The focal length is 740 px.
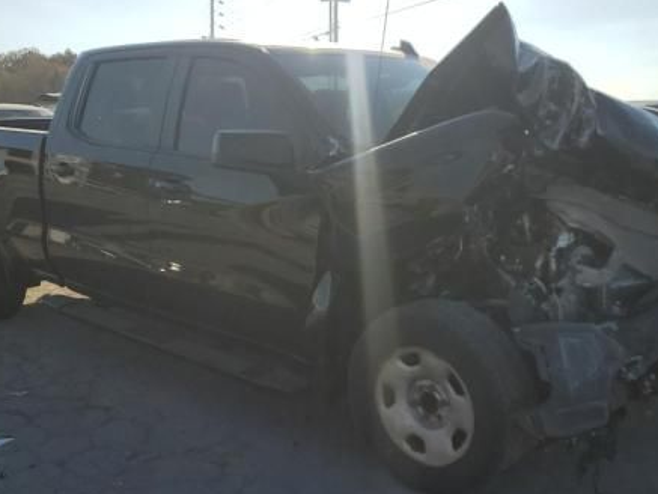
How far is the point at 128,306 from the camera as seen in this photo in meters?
4.51

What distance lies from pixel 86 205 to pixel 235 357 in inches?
54.3

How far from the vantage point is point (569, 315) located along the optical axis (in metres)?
3.10

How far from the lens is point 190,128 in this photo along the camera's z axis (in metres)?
4.01

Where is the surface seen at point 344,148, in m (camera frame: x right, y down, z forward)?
(0.07, -0.46, 3.45)

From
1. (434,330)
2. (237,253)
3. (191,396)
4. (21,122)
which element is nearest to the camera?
(434,330)

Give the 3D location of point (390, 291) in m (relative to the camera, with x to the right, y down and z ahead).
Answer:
(0.28, 0.20, 3.30)

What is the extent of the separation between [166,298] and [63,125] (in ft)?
4.97

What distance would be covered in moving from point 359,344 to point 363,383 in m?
0.17

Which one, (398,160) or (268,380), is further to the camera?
(268,380)

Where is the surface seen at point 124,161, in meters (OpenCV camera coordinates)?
(-1.16, -0.48, 4.28)

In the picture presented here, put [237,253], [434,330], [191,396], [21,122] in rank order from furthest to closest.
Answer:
1. [21,122]
2. [191,396]
3. [237,253]
4. [434,330]

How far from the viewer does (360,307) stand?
11.1 feet

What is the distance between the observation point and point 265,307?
3603mm

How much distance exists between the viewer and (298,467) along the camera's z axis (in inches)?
136

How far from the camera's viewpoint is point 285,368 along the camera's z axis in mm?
3858

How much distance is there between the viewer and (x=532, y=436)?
2.73m

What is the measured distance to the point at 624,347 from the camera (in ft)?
9.69

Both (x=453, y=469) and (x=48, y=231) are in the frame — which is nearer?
(x=453, y=469)

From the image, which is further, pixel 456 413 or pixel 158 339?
pixel 158 339

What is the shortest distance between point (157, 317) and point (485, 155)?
2272 mm

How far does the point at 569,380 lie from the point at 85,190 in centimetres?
312

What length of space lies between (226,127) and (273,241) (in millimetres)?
734
